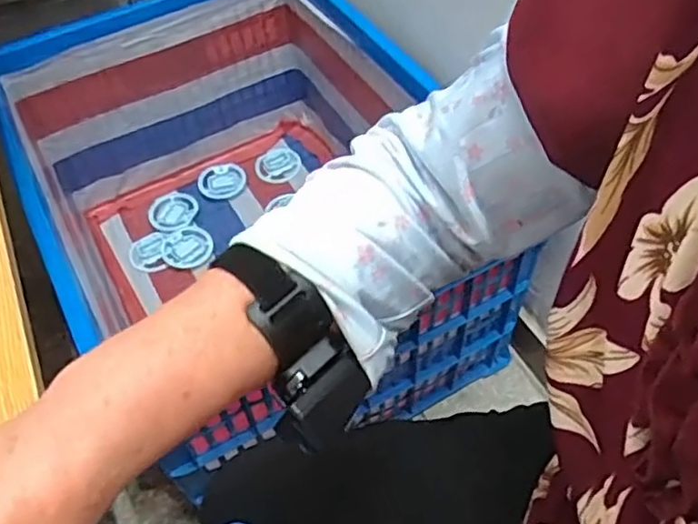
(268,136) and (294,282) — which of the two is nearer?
(294,282)

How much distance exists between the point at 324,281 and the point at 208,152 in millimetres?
1275

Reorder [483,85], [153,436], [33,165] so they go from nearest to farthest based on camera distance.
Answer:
[153,436], [483,85], [33,165]

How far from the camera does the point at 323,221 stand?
0.341 meters

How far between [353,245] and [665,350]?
0.157 m

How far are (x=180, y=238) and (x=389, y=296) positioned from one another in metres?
1.138

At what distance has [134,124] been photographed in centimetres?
138.3

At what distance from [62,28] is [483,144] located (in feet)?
3.529

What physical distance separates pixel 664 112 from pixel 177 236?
127.8 cm

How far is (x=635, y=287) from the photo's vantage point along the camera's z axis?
0.848 ft

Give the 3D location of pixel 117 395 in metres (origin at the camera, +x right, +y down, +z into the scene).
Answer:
(-0.098, 0.056, 0.273)

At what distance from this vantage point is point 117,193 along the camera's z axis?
147.5cm

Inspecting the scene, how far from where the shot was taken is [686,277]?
220 millimetres

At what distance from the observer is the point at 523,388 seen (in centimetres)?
119.7

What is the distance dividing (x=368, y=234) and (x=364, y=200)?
0.062 feet

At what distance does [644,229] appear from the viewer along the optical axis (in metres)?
0.252

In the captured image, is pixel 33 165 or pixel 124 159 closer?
pixel 33 165

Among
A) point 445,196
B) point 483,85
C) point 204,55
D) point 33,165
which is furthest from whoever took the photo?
point 204,55

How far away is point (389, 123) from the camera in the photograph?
1.206 ft

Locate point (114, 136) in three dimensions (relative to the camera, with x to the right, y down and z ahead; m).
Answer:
(-0.498, -0.268, 1.382)

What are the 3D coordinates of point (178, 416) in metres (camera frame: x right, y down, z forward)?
(-0.074, 0.067, 0.282)

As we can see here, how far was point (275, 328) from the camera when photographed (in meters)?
0.311

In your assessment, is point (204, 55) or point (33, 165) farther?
point (204, 55)
